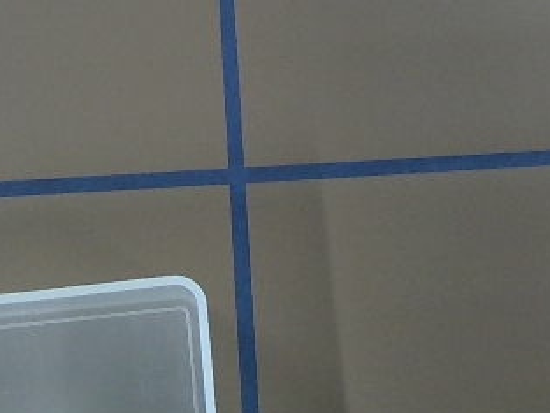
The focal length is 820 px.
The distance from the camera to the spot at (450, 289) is 49.4 cm.
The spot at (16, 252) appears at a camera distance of 48.9 cm.
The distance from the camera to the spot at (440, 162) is 50.2 cm.
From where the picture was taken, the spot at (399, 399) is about 48.7 cm away.
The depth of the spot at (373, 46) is 50.8 cm.
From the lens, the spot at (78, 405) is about 48.1 cm away.
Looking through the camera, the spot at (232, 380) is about 48.6 cm away.
